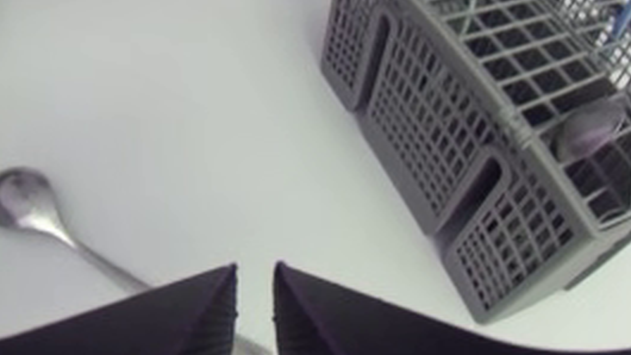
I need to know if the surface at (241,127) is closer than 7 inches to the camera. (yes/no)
No
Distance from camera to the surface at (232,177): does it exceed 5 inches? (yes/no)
Yes
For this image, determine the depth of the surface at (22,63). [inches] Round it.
14 inches
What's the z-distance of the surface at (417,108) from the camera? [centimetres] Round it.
28 centimetres
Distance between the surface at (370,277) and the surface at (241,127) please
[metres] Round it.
0.13 metres
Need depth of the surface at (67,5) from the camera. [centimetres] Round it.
38 centimetres
